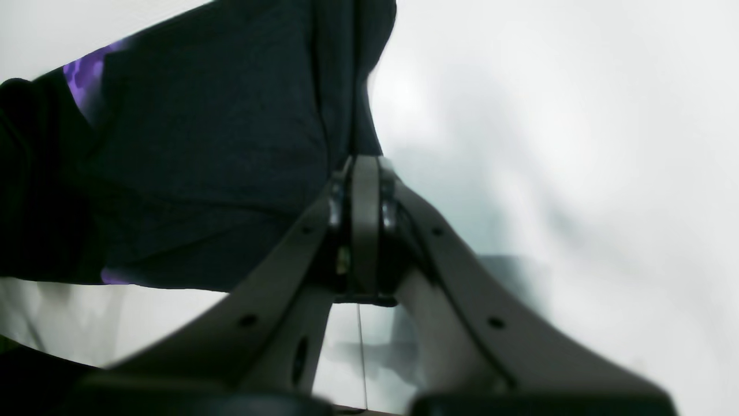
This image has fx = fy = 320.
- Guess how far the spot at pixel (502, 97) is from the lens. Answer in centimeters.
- The spot at pixel (502, 97) sits about 16.8 centimeters away.
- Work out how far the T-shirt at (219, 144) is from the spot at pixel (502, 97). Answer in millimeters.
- ~174 millimeters
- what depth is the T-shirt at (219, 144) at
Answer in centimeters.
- Depth: 20.6 centimeters.
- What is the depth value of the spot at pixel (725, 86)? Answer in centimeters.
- About 14.1 centimeters from the camera.
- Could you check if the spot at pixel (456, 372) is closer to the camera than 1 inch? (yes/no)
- No.
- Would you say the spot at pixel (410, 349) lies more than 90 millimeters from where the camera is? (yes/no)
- Yes.
